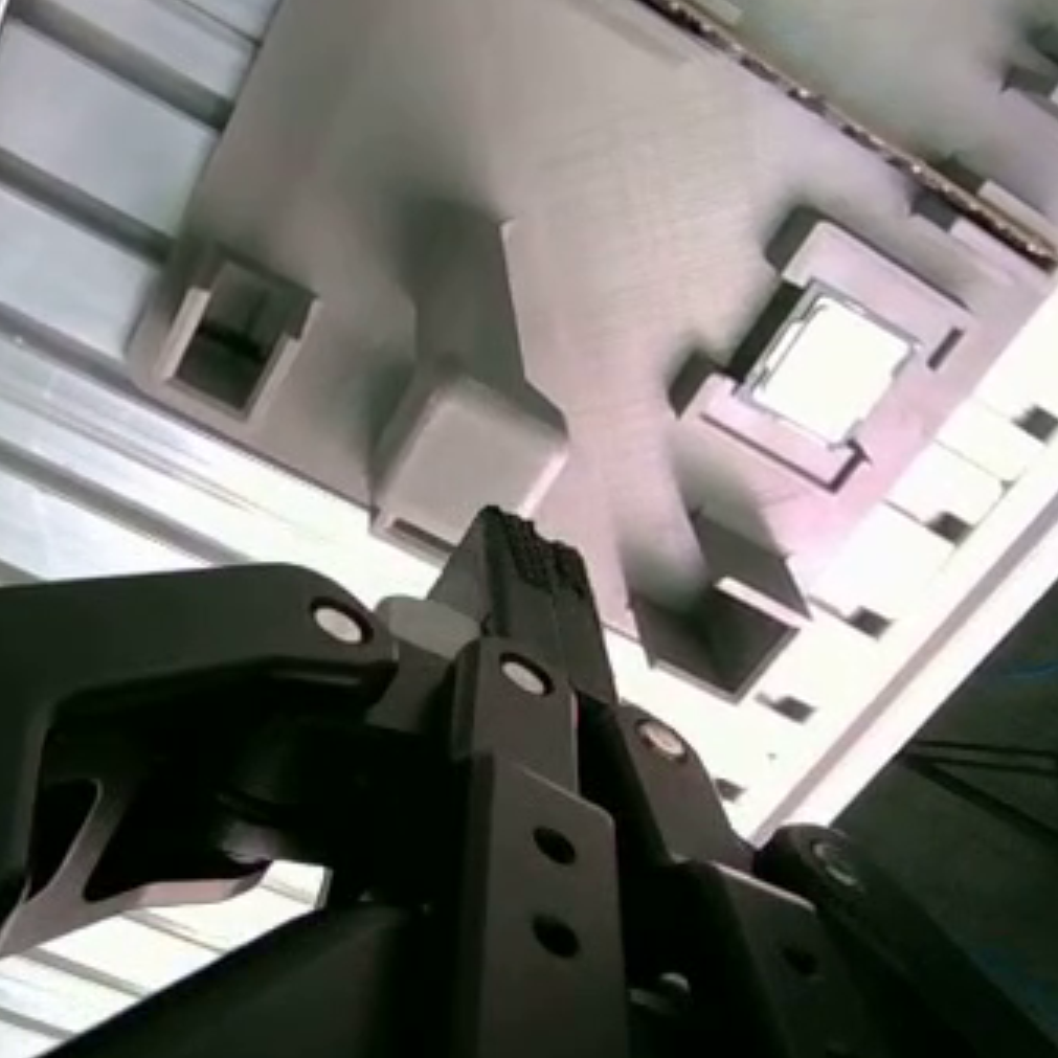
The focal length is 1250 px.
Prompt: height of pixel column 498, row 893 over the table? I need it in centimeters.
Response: 28 centimeters

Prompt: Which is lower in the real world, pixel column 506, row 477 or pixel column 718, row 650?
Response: pixel column 718, row 650

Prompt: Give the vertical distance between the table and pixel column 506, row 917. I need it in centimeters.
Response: 29 centimeters

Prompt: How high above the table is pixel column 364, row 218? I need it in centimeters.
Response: 0 centimeters

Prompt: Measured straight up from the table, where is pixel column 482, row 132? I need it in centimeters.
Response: 0 centimeters

